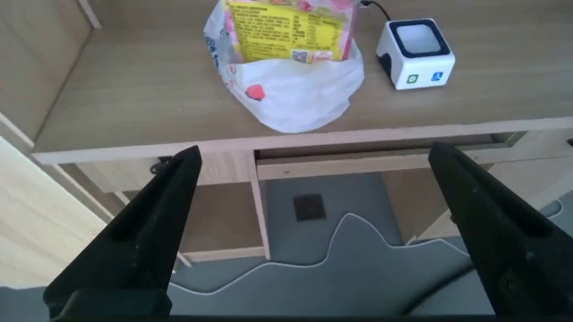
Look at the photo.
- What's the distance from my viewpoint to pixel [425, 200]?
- approximately 35.0 inches
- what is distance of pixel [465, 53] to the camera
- approximately 22.6 inches
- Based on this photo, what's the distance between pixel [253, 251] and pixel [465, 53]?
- approximately 30.5 inches
